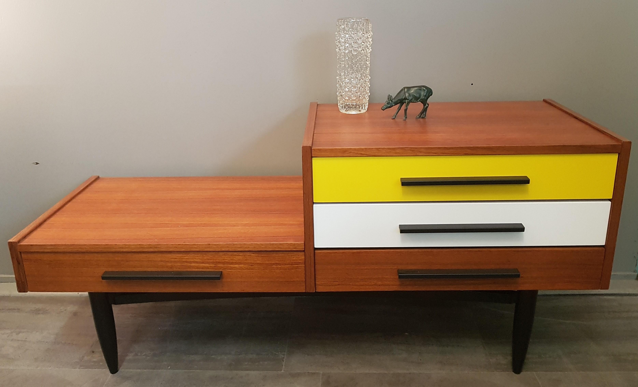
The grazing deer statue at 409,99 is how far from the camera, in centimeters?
173.2 centimeters
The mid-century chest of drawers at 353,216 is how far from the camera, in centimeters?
160.9 centimeters
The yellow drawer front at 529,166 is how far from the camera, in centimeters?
156.2 centimeters
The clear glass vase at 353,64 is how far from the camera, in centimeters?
180.2 centimeters
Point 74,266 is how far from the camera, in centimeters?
166.5 centimeters
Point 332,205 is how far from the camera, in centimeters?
159.9 centimeters
